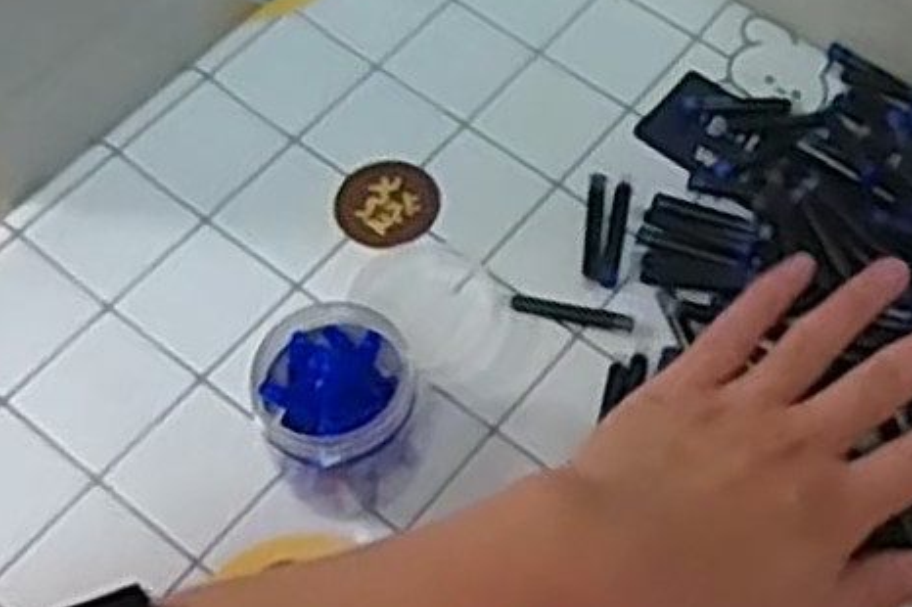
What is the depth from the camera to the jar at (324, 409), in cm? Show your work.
Edge pixels: (335, 303), (335, 513)
Physical size across the line of sight ≈ 7.1 cm
Size in pixels = 513 − 303 = 210 px
Focal length ≈ 1450 px
Distance = focal length × physical size / size in pixels = 1450 × 7.1 / 210 = 49.0 cm
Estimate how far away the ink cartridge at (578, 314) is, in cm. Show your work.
Edge pixels: (508, 304), (635, 327)
Physical size across the line of sight ≈ 4.8 cm
Size in pixels = √((635 − 508)² + (327 − 304)²) = 129 px
Distance = focal length × physical size / size in pixels = 1450 × 4.8 / 129 = 54.0 cm
